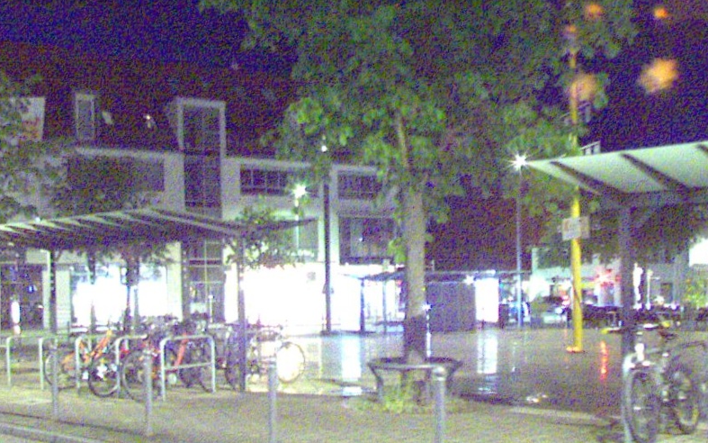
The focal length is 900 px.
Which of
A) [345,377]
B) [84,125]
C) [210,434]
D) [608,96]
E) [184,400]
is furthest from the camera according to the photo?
[84,125]

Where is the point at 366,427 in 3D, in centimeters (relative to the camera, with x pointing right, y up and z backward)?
(13, -210, -939)

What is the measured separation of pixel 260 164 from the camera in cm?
5776

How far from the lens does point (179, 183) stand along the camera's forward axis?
5422cm

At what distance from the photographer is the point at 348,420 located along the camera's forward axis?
997 centimetres

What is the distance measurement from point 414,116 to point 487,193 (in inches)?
55.2

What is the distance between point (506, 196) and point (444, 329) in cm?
2760

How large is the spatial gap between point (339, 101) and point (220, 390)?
5.20m

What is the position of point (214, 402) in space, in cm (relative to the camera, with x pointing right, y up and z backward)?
(-190, -236, -1189)

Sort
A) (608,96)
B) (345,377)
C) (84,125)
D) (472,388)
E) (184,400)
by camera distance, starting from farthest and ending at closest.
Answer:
1. (84,125)
2. (345,377)
3. (472,388)
4. (184,400)
5. (608,96)

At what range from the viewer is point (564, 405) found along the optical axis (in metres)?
11.1

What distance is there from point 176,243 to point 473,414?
547cm

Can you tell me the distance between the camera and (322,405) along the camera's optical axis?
1101 centimetres

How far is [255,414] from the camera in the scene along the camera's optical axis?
10.5m

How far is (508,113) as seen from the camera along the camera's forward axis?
9.89 m

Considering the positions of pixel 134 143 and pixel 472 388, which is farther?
pixel 134 143

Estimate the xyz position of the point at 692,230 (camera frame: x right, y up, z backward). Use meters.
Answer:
(17.54, -0.58, -49.43)

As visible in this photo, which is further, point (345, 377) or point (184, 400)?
point (345, 377)

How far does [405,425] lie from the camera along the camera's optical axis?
9.37m

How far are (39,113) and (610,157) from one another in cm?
2344

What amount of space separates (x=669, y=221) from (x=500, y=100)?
1578 inches

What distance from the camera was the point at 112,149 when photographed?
51671 mm

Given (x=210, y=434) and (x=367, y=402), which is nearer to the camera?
(x=210, y=434)
